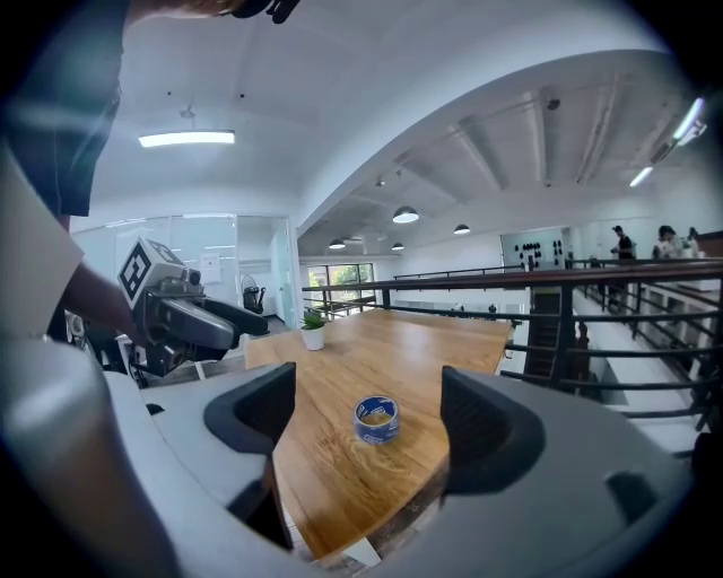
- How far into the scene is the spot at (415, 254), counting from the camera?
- 22.8 feet
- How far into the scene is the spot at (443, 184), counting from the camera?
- 14.1 feet
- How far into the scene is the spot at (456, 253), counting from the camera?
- 19.6 feet
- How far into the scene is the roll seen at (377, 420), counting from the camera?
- 1.0 feet
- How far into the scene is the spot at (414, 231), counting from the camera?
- 22.9 feet
